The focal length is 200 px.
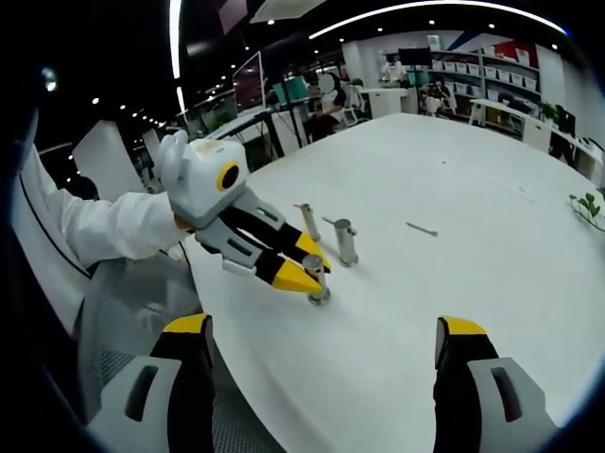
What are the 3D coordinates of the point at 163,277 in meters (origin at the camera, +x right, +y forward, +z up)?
(-0.263, 0.271, -0.081)

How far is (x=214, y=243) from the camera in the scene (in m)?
0.164

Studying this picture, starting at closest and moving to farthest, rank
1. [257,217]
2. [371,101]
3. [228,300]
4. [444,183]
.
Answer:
[257,217]
[228,300]
[444,183]
[371,101]

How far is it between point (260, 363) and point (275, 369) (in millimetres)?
20

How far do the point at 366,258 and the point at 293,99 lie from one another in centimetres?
183.2

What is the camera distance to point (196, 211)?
0.482 ft

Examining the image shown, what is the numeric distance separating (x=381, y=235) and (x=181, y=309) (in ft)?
1.146

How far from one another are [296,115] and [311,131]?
0.327 metres

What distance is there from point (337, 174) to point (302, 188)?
94 millimetres

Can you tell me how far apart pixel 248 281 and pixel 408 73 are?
4.171 metres

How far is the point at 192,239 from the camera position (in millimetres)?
414

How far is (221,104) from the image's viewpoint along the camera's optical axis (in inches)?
151.55

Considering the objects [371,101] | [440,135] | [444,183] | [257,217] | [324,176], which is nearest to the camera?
[257,217]

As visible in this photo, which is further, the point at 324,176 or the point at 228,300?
the point at 324,176

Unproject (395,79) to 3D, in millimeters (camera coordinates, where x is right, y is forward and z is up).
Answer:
(1730, 3122, 3239)

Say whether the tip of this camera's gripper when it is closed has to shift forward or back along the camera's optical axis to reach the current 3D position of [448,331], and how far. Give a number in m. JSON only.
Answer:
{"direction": "back", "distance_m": 0.048}

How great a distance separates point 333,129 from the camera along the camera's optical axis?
2209 millimetres

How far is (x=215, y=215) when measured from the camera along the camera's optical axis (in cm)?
17.3

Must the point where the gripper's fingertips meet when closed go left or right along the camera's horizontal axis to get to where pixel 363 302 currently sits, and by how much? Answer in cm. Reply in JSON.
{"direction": "right", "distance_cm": 5.2}

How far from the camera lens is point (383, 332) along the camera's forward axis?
0.181 meters

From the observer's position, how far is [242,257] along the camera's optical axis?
0.169 m

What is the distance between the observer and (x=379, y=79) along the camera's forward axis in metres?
3.821

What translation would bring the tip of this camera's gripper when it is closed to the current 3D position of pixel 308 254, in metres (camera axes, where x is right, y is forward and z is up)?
(-0.010, 0.076, 0.039)

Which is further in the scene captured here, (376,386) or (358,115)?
(358,115)

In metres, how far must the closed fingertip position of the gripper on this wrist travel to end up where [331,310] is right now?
0.098

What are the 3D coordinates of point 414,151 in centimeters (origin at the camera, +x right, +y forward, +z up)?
(28.3, 48.7, 22.6)

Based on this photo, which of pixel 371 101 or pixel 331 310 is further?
pixel 371 101
